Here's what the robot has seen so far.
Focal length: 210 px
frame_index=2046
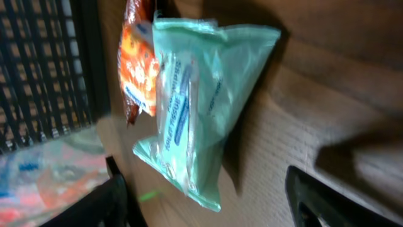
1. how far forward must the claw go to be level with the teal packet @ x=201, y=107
about 28 mm
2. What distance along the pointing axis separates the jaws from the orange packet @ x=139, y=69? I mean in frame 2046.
about 98 mm
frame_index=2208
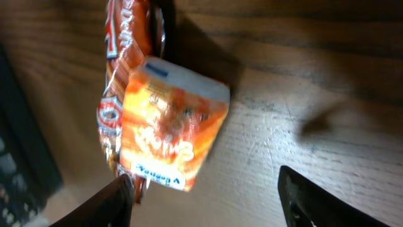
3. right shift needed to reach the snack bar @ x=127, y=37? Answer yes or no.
no
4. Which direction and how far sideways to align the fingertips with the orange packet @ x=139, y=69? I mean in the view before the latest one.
left 51 mm
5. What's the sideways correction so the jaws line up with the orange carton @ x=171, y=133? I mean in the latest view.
left 14 mm
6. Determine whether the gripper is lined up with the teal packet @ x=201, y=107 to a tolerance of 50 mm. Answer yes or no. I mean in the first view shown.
yes
